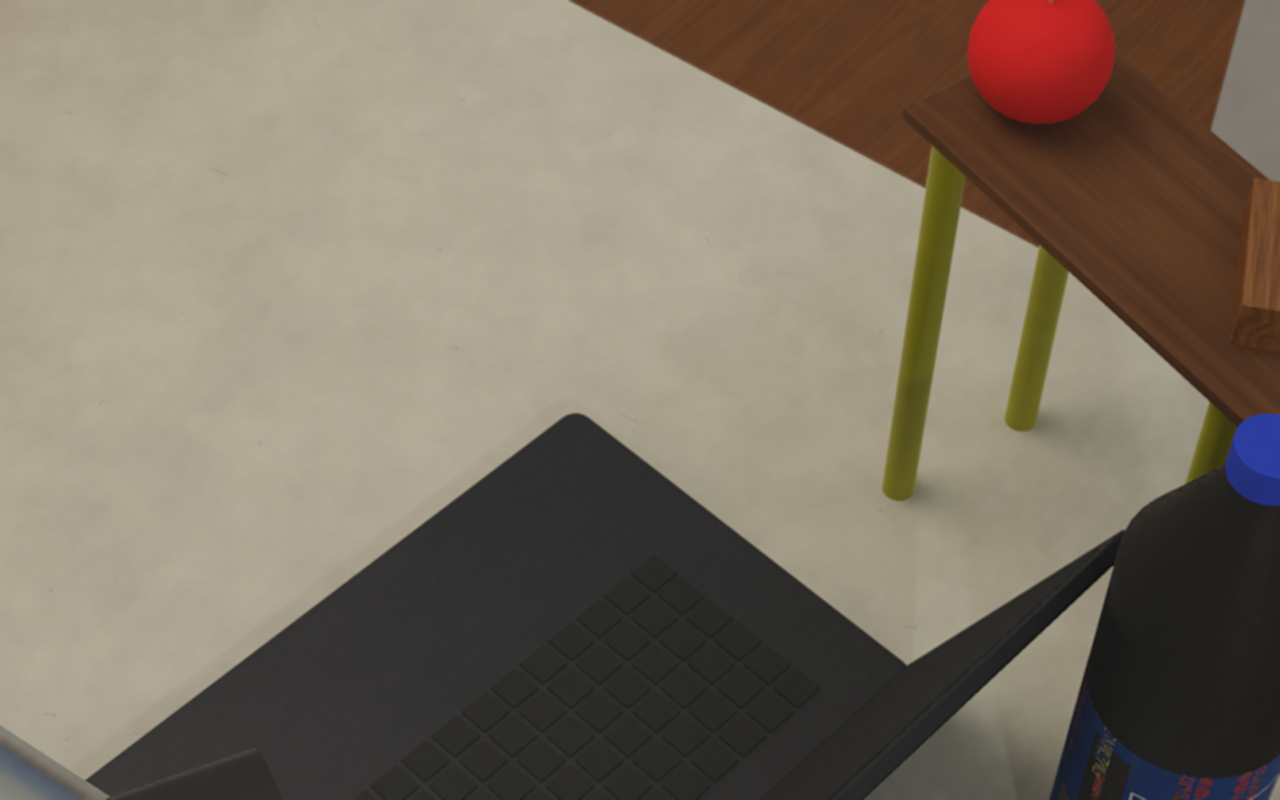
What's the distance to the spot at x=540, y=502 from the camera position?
1.24 m.
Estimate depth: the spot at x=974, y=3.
2.69 m.
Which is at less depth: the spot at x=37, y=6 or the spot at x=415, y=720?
The spot at x=415, y=720.
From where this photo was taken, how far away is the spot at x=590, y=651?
1.18 m.
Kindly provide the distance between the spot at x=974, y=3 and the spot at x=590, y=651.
1.66 m.
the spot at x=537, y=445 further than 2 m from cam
Nope.
